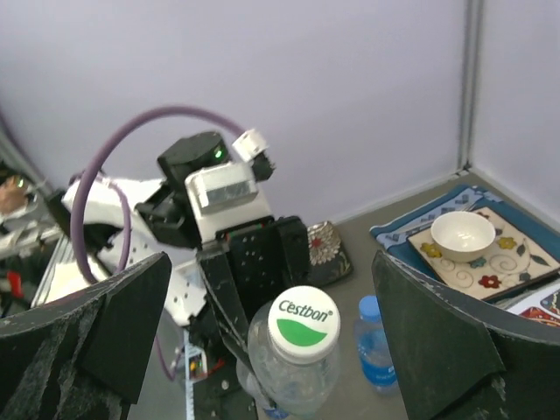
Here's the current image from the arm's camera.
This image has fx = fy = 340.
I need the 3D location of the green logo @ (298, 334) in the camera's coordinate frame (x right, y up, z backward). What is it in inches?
[0.3, -2.0, -5.7]

